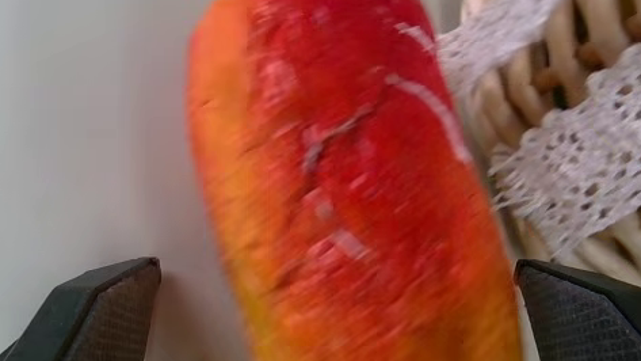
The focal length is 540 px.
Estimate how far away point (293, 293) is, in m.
0.075
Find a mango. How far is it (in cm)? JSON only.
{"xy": [358, 253], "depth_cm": 7.5}
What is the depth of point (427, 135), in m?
0.084
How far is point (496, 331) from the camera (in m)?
0.083
